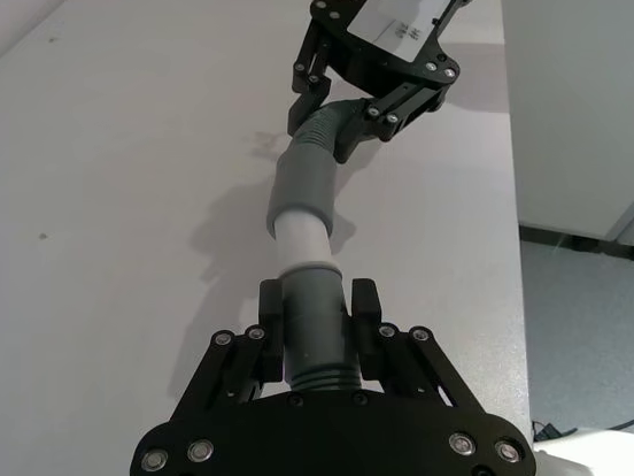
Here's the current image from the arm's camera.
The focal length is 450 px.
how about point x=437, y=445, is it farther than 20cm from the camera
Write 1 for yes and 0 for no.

0

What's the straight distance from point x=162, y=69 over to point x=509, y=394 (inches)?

16.6

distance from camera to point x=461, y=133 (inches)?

16.8

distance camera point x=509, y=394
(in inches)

10.5

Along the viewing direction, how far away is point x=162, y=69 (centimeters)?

45.5

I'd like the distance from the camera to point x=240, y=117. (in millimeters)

415

